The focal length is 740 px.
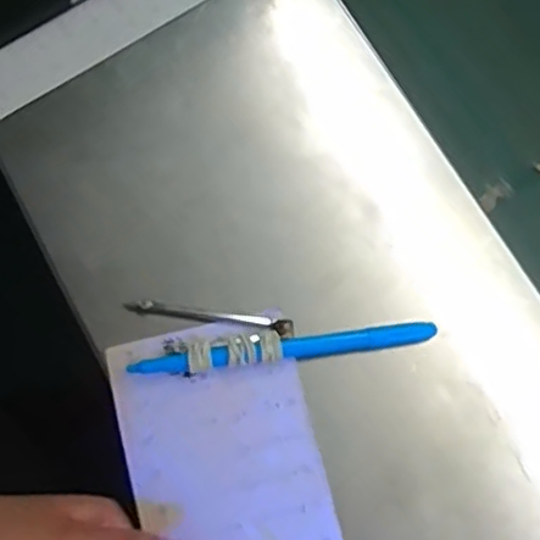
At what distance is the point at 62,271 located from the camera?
0.42 meters

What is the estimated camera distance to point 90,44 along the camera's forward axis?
45.7cm

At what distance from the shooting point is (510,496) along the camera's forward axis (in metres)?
0.39

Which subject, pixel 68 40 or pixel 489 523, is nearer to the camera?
pixel 489 523

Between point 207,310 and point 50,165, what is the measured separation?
131 millimetres

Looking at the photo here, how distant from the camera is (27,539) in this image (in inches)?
13.33

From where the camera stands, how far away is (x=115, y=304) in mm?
414

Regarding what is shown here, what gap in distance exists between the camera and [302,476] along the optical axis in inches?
15.19

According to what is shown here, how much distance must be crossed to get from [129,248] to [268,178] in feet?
0.30

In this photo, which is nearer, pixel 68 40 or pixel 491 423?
pixel 491 423

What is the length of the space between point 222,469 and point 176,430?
32mm

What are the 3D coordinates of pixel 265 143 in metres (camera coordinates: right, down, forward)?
(-0.003, -0.076, 0.444)

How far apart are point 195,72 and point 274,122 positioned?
60 mm

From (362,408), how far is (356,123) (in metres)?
0.17

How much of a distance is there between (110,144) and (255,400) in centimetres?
17.7

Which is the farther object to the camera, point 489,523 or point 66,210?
point 66,210

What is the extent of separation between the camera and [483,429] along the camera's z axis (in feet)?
1.31

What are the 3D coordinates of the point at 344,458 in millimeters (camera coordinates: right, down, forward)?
(39, 100, 396)

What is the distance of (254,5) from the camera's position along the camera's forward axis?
47.1 centimetres

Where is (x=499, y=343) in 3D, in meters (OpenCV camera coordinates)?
(0.129, 0.041, 0.417)

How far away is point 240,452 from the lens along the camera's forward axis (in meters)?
0.39
